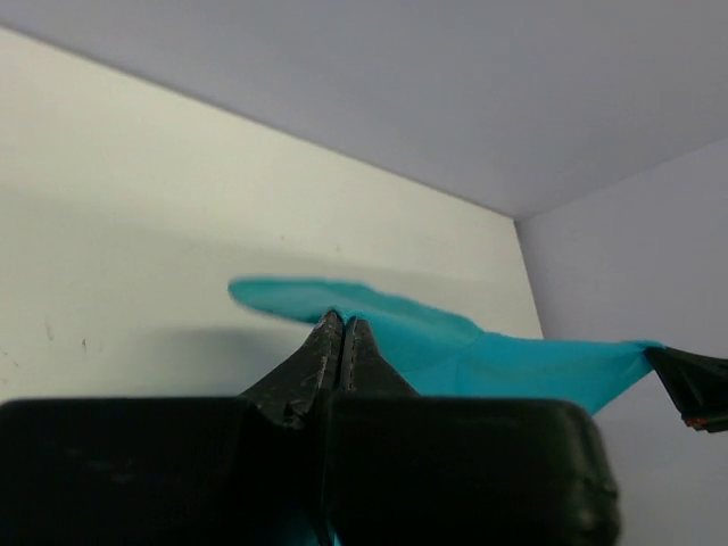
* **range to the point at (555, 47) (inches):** 19.2
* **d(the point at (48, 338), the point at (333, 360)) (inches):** 12.3
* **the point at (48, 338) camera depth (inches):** 12.7
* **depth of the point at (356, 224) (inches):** 24.0
